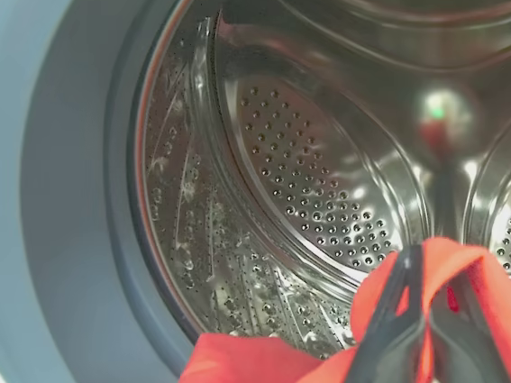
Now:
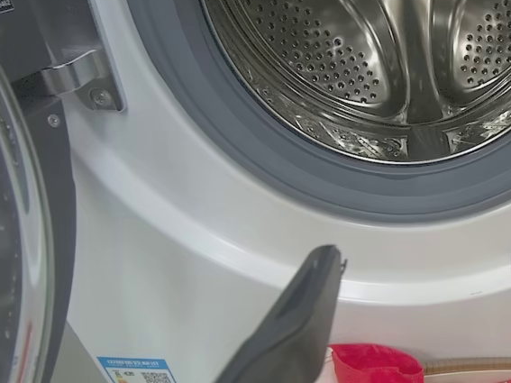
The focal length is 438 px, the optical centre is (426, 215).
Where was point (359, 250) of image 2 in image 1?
out of view
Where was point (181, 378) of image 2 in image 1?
out of view
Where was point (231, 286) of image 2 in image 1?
out of view
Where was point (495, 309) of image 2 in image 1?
out of view
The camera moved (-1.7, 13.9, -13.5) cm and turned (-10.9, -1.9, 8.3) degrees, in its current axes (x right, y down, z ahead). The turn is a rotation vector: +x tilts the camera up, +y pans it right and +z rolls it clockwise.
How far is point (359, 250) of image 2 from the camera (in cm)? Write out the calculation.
Same point in image 1: out of view, so can't triangulate
Depth ≈ 39.0 cm
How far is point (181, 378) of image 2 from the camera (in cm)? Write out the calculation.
Same point in image 1: out of view, so can't triangulate
Depth ≈ 42.7 cm
